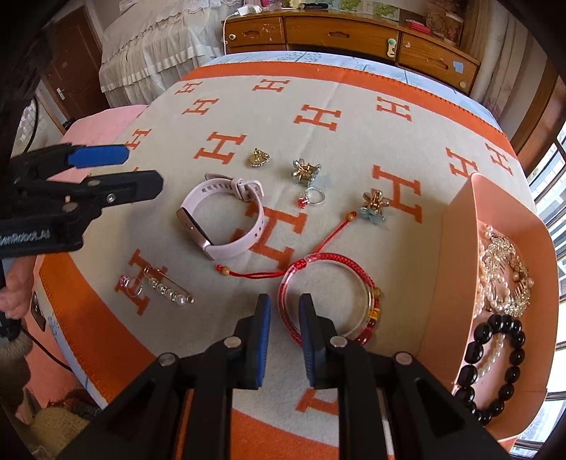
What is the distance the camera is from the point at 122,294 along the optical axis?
144 mm

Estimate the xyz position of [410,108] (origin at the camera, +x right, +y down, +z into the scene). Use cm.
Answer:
(16.9, -18.0, 21.0)

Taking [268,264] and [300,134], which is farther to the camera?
[300,134]

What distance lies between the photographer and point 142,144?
0.231 m

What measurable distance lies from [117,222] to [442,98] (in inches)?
19.57

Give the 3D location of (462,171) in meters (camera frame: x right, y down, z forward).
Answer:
(0.190, -0.077, 0.162)

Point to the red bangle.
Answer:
[325, 297]

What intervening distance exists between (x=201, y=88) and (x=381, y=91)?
290mm

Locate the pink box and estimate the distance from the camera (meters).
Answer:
(456,283), 0.095 meters

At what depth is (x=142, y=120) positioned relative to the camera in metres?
0.271

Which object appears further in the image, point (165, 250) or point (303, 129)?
point (303, 129)

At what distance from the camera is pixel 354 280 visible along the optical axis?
132mm

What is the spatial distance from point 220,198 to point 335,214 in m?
0.093

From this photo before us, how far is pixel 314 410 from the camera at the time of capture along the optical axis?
0.331ft

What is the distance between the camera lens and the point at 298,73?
267mm

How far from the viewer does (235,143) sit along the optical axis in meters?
0.199

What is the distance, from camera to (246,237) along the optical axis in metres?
0.136

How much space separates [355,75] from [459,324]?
0.360 m

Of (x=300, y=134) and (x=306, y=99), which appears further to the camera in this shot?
(x=306, y=99)
